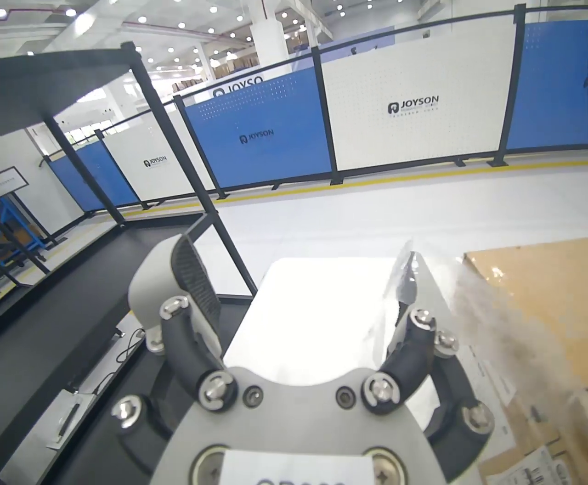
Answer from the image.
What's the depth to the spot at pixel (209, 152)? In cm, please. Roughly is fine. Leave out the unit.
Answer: 246
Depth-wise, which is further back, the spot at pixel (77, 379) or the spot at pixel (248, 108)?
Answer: spot at pixel (248, 108)
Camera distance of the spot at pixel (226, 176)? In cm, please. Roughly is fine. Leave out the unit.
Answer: 262
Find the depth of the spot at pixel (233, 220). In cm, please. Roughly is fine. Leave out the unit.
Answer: 223
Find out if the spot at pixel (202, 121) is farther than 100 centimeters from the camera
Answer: Yes
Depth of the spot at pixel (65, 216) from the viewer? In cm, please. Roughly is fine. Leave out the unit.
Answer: 319
